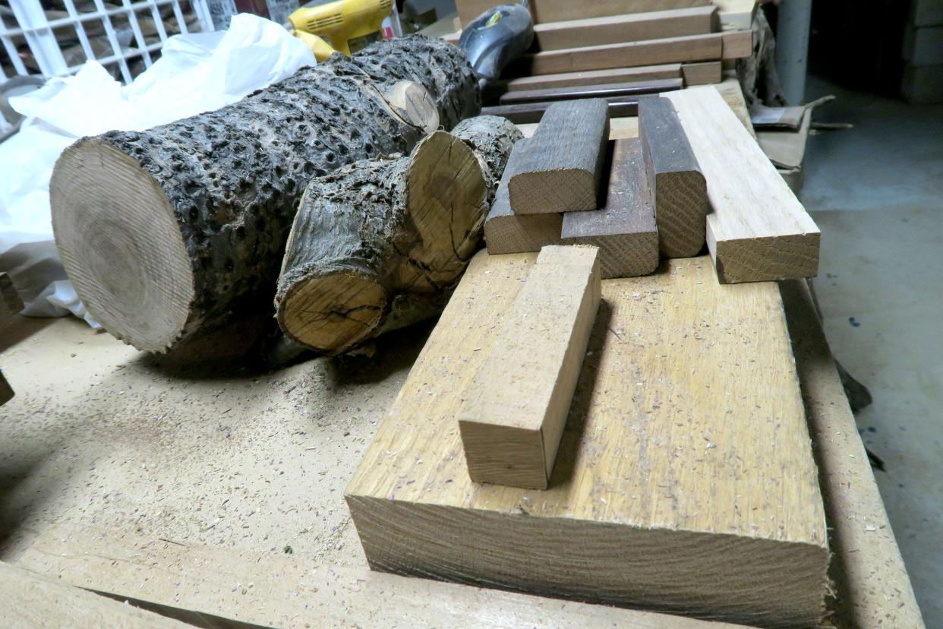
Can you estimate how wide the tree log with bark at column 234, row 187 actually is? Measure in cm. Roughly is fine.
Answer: 13
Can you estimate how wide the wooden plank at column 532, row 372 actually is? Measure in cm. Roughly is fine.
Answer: 4
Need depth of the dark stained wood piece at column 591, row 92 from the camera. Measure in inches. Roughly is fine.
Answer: 36
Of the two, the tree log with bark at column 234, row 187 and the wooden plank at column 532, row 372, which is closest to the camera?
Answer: wooden plank
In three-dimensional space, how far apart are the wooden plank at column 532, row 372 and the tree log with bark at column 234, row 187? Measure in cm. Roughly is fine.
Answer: 28
